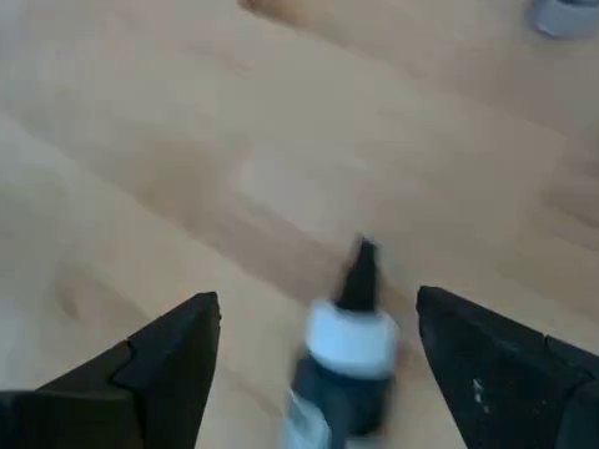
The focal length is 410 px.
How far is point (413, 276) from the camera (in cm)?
12.9
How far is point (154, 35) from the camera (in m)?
0.16
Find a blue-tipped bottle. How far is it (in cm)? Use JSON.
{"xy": [337, 399], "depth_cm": 12.4}
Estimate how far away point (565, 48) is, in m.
0.11
